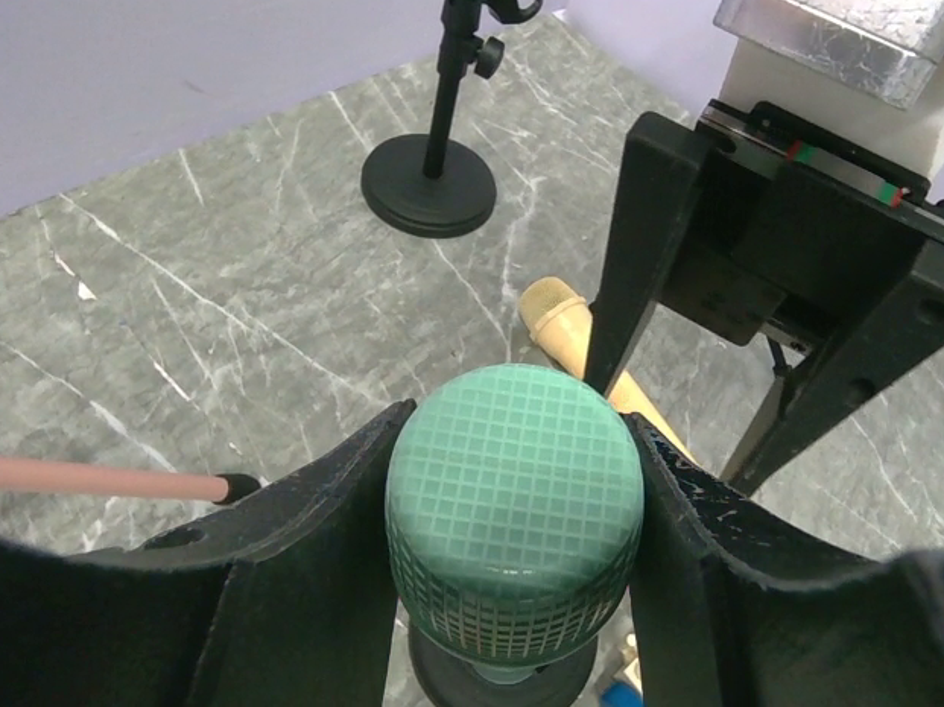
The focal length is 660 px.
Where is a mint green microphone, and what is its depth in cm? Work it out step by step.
Location: (513, 532)
Opposite edges: (386, 523), (640, 523)
Size in pixels = 640 − 386 = 254 px
Physical size ≈ 3.9 cm
Depth = focal length × physical size ÷ size in pixels = 660 × 3.9 ÷ 254 = 10.1 cm
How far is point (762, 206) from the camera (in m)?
0.182
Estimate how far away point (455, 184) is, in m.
0.563
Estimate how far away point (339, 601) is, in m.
0.088
